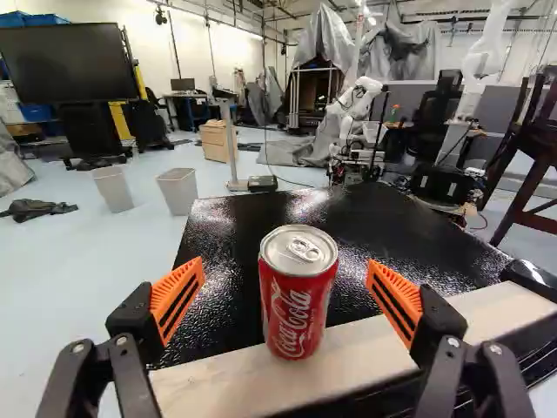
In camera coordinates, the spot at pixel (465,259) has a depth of 289 millimeters.
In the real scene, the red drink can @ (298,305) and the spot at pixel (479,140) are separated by 3350 millimeters, point to point.
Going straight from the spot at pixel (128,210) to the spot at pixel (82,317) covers 1269 millimeters.
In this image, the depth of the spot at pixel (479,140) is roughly 2417 millimeters.
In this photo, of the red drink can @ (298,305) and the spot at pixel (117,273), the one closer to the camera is the red drink can @ (298,305).
